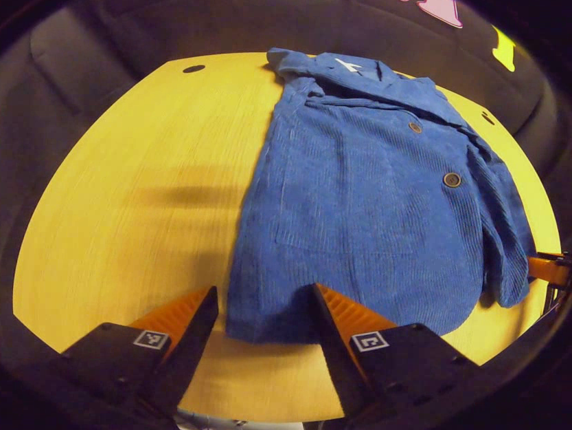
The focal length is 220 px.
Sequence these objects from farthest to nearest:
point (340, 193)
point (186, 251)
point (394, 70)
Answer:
1. point (394, 70)
2. point (340, 193)
3. point (186, 251)

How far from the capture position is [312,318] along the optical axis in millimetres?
134

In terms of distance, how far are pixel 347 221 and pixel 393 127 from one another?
0.591 ft

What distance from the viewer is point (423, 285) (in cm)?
15.5

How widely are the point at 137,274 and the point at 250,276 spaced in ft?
0.334

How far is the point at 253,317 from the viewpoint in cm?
13.9

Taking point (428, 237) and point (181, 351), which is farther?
point (428, 237)

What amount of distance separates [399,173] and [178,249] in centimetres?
24.0

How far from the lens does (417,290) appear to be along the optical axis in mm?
153

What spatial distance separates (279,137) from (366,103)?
0.159 metres

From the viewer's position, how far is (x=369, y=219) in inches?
7.38

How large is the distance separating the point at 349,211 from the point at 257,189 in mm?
87

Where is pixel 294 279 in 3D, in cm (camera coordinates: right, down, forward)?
(0.7, 5.4, 15.7)

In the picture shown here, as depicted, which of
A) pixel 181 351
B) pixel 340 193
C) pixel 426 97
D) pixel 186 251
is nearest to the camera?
pixel 181 351

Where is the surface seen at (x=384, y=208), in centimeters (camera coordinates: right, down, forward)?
(9.3, -0.7, 19.4)

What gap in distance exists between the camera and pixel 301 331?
0.446ft

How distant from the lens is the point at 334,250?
172 millimetres

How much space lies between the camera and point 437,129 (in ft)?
0.884

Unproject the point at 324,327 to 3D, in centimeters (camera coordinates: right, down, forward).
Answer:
(2.3, 6.9, 10.5)

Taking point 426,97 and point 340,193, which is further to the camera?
point 426,97

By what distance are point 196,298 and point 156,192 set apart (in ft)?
0.459

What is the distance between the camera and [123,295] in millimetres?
141

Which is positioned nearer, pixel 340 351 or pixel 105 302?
pixel 340 351
